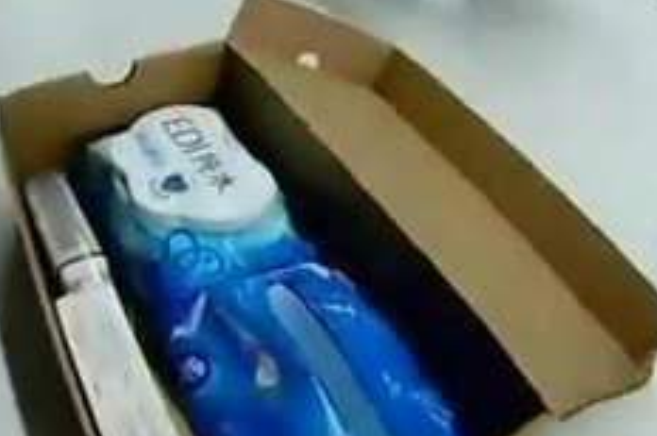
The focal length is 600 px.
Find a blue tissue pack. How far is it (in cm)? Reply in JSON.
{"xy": [318, 423], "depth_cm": 21.9}
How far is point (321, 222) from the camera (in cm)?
31.5
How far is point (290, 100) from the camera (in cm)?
33.7
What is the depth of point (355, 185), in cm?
28.6
